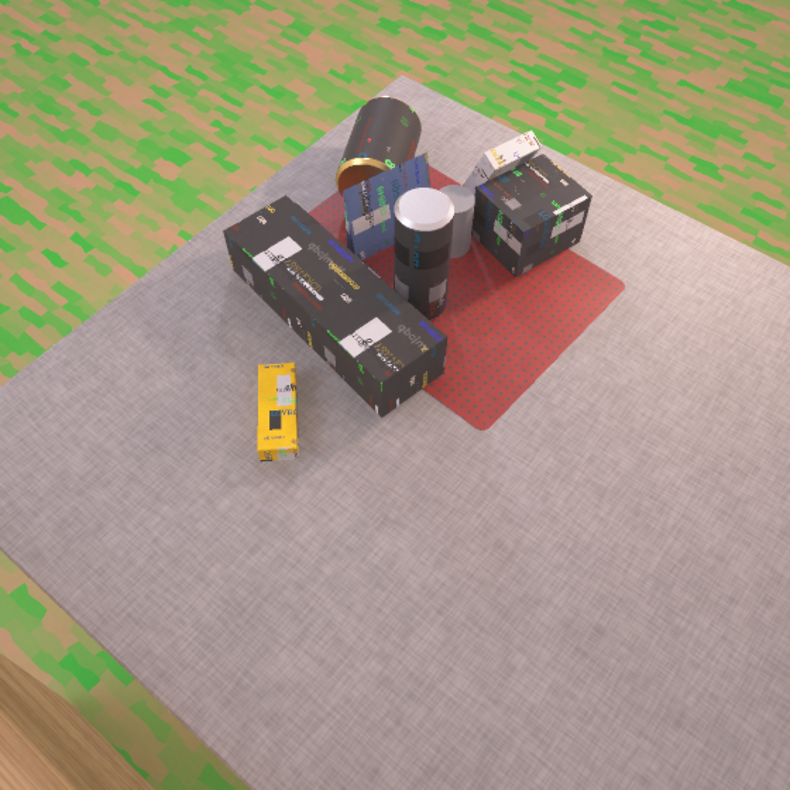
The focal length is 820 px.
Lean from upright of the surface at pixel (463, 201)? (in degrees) 89
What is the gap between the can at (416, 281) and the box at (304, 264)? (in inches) 0.5
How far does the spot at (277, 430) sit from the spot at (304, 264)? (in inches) 6.6
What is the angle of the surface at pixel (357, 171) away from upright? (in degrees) 2
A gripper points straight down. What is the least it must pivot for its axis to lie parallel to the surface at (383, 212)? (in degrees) 12
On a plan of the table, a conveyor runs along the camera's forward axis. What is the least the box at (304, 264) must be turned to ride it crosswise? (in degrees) 49
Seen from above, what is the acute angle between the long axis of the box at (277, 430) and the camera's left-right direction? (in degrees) 85
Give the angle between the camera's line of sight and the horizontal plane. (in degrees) 57
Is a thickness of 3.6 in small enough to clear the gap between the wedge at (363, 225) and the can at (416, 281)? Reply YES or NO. NO.
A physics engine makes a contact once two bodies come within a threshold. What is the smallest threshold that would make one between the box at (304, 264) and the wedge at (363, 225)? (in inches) 1.0
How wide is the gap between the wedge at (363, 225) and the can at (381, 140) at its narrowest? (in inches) 0.4
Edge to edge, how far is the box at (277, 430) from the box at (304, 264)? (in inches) 1.2
